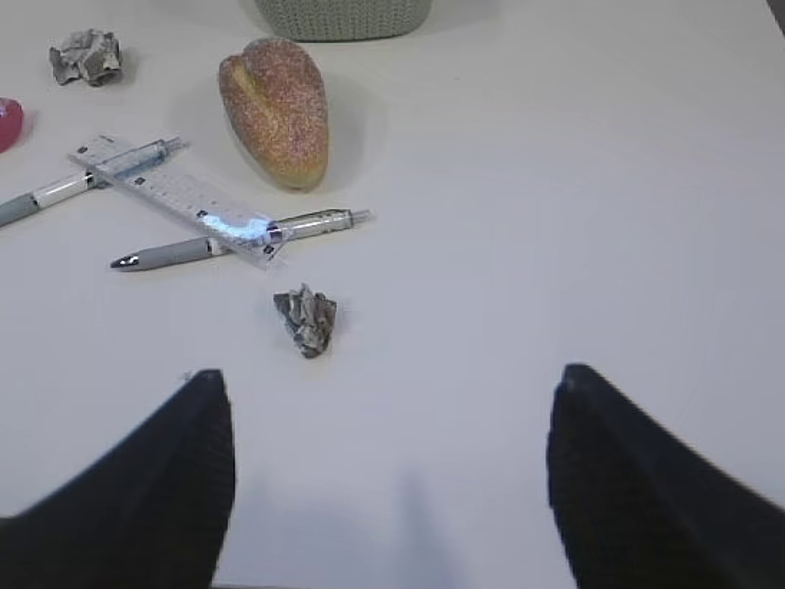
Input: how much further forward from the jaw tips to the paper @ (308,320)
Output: About 8.3 in.
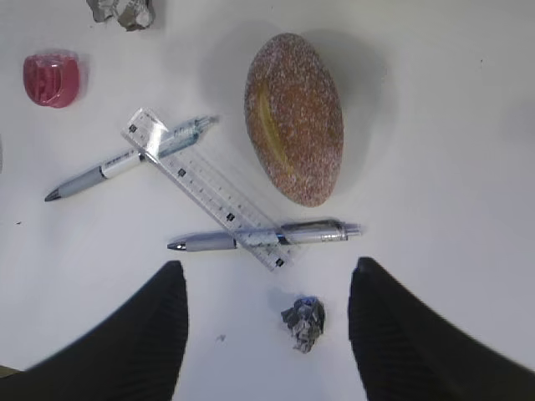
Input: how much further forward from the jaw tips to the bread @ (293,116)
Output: About 5.6 in.
